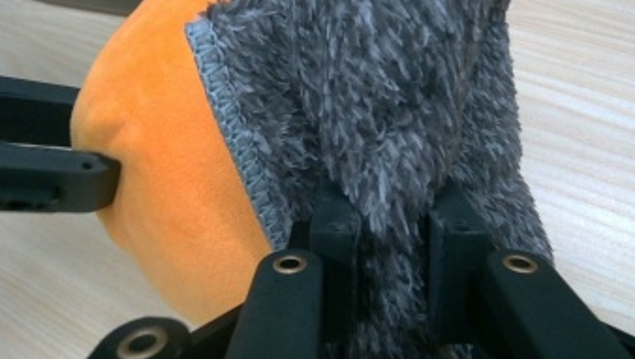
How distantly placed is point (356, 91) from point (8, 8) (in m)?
0.37

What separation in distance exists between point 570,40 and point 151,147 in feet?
0.81

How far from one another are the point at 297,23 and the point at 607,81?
0.722 feet

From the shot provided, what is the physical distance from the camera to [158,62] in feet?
0.34

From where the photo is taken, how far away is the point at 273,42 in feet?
0.30

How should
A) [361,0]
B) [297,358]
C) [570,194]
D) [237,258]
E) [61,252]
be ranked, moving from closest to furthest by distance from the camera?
[297,358] → [361,0] → [237,258] → [570,194] → [61,252]

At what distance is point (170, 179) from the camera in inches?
4.26

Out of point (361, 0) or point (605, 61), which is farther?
point (605, 61)

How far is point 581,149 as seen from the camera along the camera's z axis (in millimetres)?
206

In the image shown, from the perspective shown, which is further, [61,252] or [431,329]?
[61,252]

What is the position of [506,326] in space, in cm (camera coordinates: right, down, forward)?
(2.8, 2.1, 5.8)

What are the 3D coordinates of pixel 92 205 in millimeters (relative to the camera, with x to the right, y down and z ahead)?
(-74, 9, 140)

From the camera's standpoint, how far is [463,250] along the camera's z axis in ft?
0.23

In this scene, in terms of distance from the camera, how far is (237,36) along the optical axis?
0.09 meters

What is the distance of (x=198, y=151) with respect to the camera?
100mm

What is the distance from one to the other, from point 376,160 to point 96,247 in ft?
0.64

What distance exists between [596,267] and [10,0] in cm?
43.7

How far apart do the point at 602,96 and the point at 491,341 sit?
0.701 feet

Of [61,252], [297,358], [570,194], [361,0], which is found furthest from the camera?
[61,252]

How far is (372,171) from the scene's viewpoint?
3.13 inches

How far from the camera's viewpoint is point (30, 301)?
21.6 centimetres

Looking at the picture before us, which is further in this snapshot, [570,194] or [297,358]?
[570,194]

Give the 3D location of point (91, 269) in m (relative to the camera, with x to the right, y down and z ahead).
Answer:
(-0.116, 0.046, 0.218)
